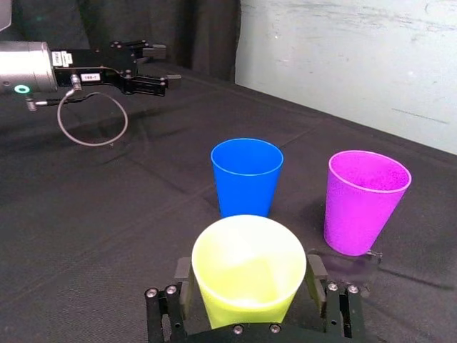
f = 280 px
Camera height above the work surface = 209 millimeters
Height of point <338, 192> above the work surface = 69 millimeters
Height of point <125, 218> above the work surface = 0 millimeters
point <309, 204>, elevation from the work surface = 0 millimeters
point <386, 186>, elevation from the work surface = 59 millimeters
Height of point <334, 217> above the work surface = 40 millimeters
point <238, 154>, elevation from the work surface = 64 millimeters
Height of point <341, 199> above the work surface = 65 millimeters
